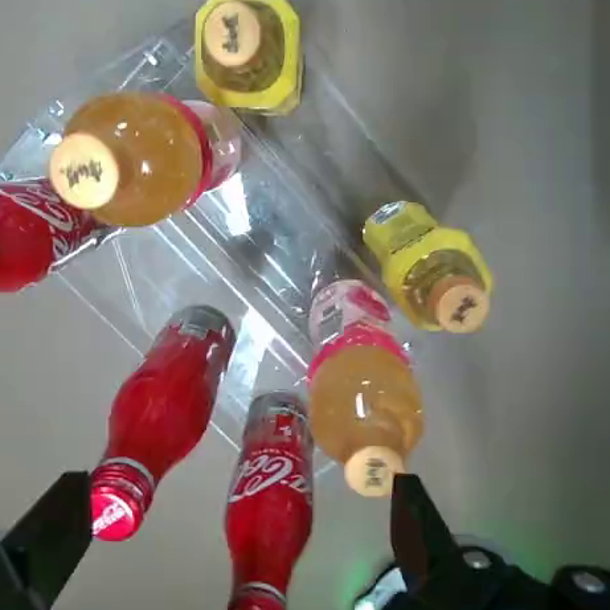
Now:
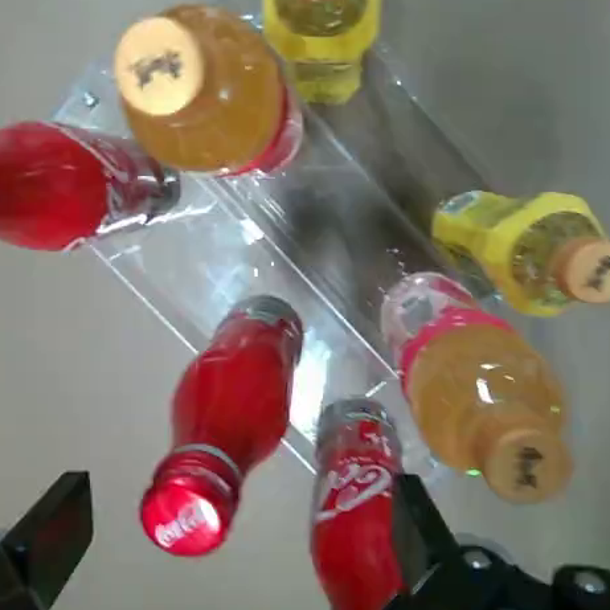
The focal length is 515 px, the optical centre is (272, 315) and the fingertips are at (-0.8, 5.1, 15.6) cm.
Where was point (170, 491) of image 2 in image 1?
[98, 495]
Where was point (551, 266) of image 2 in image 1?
[430, 296]
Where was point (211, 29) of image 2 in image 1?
[130, 125]
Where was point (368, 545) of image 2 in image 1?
[264, 527]
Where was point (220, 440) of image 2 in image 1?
[140, 453]
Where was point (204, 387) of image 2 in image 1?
[133, 405]
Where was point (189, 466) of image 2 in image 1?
[112, 477]
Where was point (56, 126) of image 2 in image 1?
[4, 192]
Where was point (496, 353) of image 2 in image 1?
[376, 372]
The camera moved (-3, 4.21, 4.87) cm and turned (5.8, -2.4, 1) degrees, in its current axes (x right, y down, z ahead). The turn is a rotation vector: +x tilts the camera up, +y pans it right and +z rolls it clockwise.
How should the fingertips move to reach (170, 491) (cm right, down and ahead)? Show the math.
Same point in image 1: (98, 495)
Lens distortion: small
With the camera's turn undone = (98, 495) rotated by (-5.8, 2.4, -1) degrees = (119, 556)
Disparity in y = 556 - 491 = 65 px
Pixels from centre = 556 - 315 = 241 px
Depth = (focal length * move down - pixels from centre * move ahead) / disparity = (515 * 4.21 - 241 * 4.87) / 65 = (2168.15 - 1173.67) / 65 = 994.48 / 65 = 15.3 cm
Right of the camera = (x - centre x) * depth / focal length = (170 - 272) * 15.3 / 515 = -3.0 cm
Down from the camera = (y - centre y) * depth / focal length = (491 - 315) * 15.3 / 515 = 5.2 cm
Offset = (right, down, depth) - fingertips = (-3.0, 5.2, 15.3) - (-0.8, 5.1, 15.6) = (-2.2, 0.1, -0.3) cm
Between the fingers? maybe
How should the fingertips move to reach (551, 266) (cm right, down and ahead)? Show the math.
Same point in image 1: (430, 296)
Lens distortion: small
With the camera's turn undone = (430, 296) rotated by (-5.8, 2.4, -1) degrees = (454, 345)
Disparity in x = 454 - 551 = -97 px
Pixels from centre = 454 - 272 = 182 px
Depth = (focal length * move right - pixels from centre * move ahead) / disparity = (515 * (-3) - 182 * 4.87) / (-97) = (-1545 - 886.34) / (-97) = -2431.34 / (-97) = 25.1 cm
Right of the camera = (x - centre x) * depth / focal length = (551 - 272) * 25.1 / 515 = 13.6 cm
Down from the camera = (y - centre y) * depth / focal length = (266 - 315) * 25.1 / 515 = -2.4 cm
Offset = (right, down, depth) - fingertips = (13.6, -2.4, 25.1) - (-0.8, 5.1, 15.6) = (14.4, -7.5, 9.5) cm
Between the fingers? no
